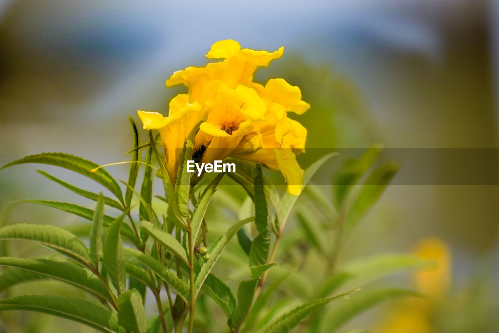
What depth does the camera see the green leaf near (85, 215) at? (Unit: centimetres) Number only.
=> 24.1
